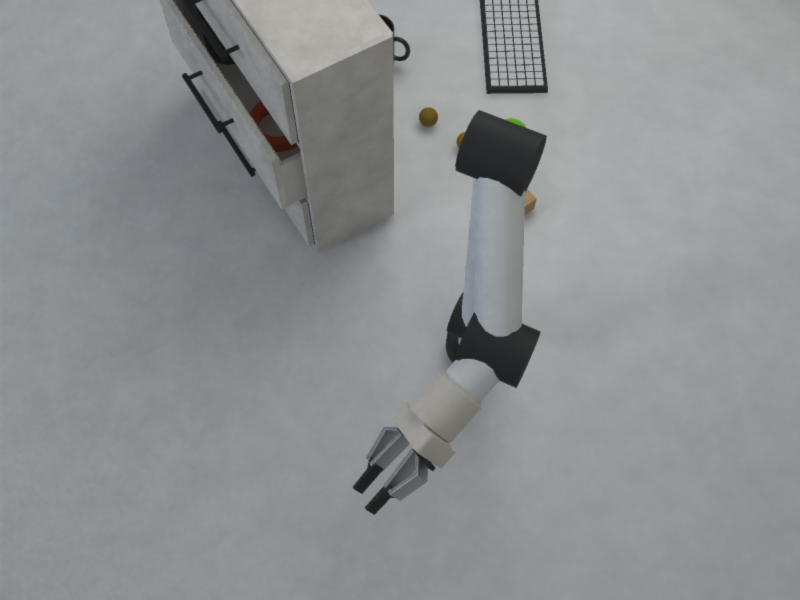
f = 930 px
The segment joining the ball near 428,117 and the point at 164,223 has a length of 0.6 meters.
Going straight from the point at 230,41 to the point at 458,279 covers 0.6 meters.
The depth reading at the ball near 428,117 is 1.9 meters.
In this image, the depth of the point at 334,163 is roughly 1.6 meters.
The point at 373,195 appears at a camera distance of 1.7 meters.
